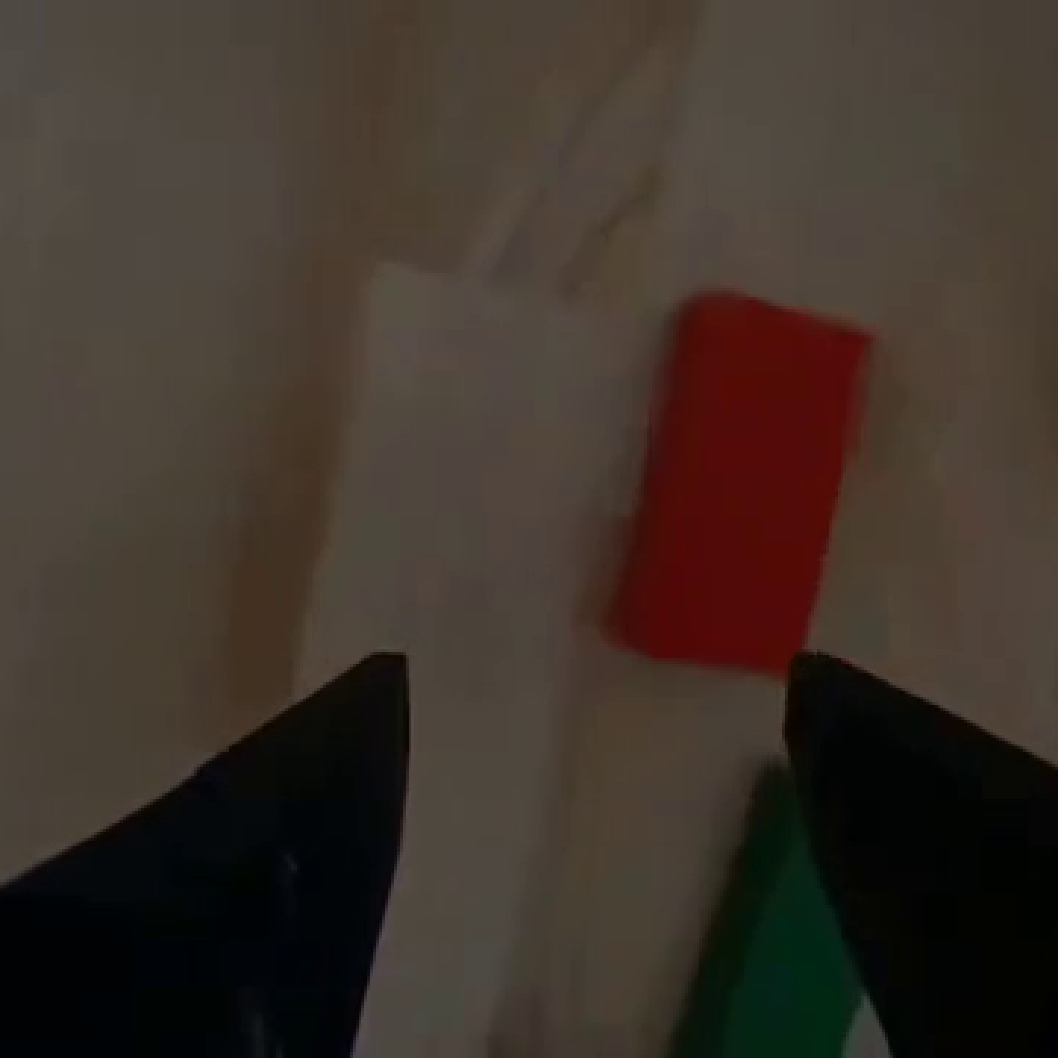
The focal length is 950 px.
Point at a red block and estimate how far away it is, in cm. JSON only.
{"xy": [756, 412], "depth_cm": 15.3}
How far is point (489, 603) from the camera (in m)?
0.162
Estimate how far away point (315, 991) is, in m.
0.073
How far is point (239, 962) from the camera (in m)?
0.058
